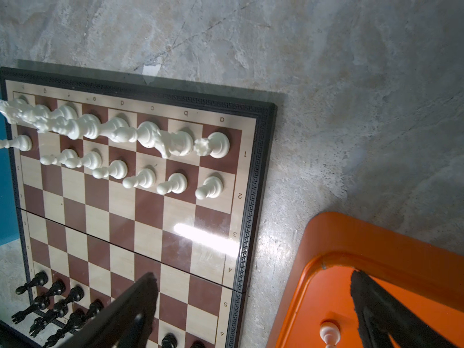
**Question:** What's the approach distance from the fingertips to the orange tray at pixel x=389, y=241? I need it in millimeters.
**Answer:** approx. 28 mm

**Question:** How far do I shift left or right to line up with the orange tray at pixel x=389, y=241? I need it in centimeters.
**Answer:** 8.6 cm to the right

